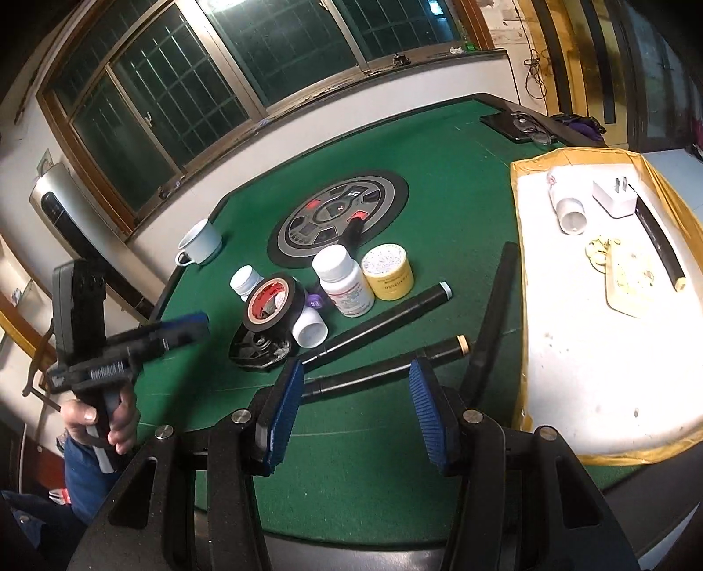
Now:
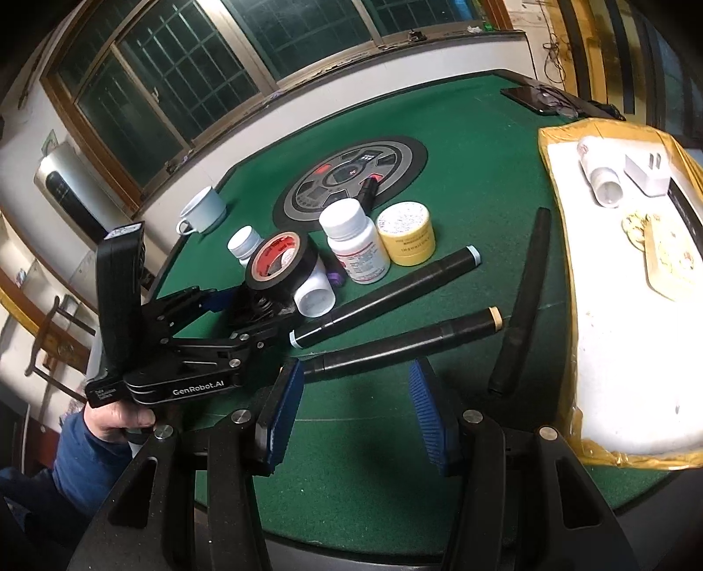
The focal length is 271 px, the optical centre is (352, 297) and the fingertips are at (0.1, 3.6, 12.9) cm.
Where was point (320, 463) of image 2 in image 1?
[320, 470]
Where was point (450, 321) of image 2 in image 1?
[424, 348]
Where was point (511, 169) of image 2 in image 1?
[484, 202]
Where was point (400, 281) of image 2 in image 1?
[383, 314]
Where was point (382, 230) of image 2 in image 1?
[367, 271]
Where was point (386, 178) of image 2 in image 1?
[371, 215]
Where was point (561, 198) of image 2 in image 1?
[523, 235]
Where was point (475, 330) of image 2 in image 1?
[445, 355]
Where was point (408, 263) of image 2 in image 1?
[390, 298]
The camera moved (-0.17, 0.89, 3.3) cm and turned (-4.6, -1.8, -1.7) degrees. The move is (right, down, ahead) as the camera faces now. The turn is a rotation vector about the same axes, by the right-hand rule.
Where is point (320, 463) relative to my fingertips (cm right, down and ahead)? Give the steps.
In image 1: (320, 470)
Lens distortion: too large to triangulate
Depth ≈ 14.2 cm
Right of the camera ≈ -2.0 cm
Down from the camera ≈ 10.1 cm
From the fingertips = (right, down, depth) − fingertips = (-2.0, 10.1, 14.2) − (0.1, 3.6, 12.9) = (-2.1, 6.5, 1.3) cm
Is that point where the fingertips would close? no
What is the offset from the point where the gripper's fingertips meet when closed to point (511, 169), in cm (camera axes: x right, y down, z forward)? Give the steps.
In image 1: (484, 202)
Lens distortion: too large to triangulate
Depth ≈ 21.9 cm
Right of the camera ≈ 16.2 cm
Down from the camera ≈ -13.1 cm
From the fingertips = (right, down, depth) − fingertips = (16.2, -13.1, 21.9) − (0.1, 3.6, 12.9) = (16.1, -16.7, 9.0) cm
Is that point where the fingertips would close? no
